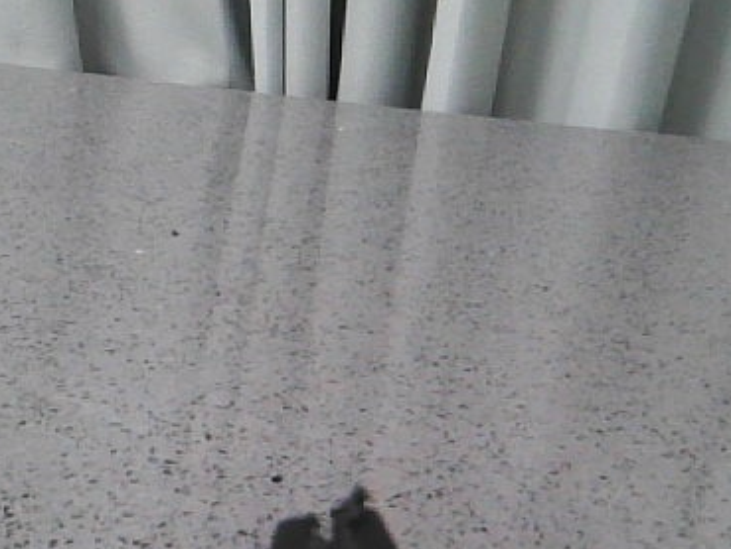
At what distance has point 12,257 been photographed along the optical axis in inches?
14.69

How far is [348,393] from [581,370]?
3.45 inches

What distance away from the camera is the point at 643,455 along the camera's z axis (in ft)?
0.965

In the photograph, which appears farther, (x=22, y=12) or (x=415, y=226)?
(x=22, y=12)

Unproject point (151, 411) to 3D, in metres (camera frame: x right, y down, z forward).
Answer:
(-0.064, 0.041, 0.284)

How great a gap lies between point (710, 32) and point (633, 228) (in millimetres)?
252

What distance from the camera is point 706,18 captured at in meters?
0.668

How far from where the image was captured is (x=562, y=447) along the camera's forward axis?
29.2 centimetres

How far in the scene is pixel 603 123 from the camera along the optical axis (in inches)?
26.71

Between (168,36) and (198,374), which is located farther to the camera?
(168,36)

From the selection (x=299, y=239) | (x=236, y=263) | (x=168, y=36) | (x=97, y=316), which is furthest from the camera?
(x=168, y=36)

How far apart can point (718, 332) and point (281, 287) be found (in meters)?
0.170

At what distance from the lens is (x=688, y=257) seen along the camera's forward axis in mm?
454

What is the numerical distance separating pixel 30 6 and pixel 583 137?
1.212 feet

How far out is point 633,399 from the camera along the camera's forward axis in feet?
1.064

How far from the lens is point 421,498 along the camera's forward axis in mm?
261

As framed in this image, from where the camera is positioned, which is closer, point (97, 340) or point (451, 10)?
point (97, 340)

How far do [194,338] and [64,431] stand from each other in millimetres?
69

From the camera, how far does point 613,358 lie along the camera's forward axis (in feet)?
1.148

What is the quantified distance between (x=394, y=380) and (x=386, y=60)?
0.407 metres

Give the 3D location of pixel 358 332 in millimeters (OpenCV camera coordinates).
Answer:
(-2, 21, 346)

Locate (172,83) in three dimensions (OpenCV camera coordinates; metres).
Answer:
(-0.128, -0.126, 0.646)

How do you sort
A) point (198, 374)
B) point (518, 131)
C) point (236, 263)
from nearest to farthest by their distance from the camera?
point (198, 374), point (236, 263), point (518, 131)
